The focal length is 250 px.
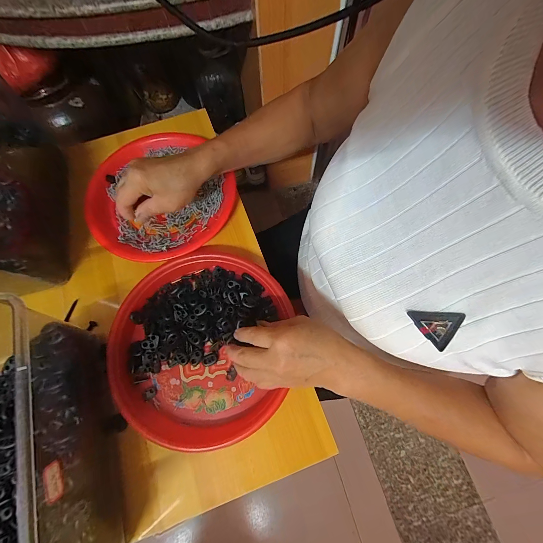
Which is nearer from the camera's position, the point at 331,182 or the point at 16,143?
the point at 331,182

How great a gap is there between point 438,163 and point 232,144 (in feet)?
0.772

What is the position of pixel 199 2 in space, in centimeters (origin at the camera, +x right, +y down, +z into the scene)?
(-13.6, -50.7, 47.7)

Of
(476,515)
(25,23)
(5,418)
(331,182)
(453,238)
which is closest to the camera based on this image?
(453,238)

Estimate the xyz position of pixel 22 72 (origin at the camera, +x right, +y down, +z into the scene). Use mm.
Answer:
(-667, -534, 677)

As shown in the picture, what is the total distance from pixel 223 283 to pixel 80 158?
0.363 meters

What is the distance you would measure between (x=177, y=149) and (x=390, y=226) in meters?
0.390

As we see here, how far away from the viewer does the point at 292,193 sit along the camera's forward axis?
1.044 metres

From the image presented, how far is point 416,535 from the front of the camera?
0.683 metres

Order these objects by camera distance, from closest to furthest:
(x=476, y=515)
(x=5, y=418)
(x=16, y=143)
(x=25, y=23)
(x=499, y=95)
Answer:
(x=499, y=95), (x=5, y=418), (x=16, y=143), (x=25, y=23), (x=476, y=515)

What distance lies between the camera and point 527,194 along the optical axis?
0.429 ft

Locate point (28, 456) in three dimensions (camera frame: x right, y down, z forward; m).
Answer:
(-0.275, 0.210, 0.286)

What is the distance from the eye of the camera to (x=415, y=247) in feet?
0.635

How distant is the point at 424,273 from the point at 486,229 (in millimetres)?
50

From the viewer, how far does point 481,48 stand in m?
0.140

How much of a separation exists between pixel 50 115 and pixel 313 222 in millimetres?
946

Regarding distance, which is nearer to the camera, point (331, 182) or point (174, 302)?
point (331, 182)

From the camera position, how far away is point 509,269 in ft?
0.491

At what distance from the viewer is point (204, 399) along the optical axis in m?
0.324

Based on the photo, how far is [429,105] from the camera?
0.552ft

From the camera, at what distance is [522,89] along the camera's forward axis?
0.399ft

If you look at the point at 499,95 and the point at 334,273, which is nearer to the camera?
the point at 499,95

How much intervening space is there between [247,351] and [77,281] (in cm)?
29.3
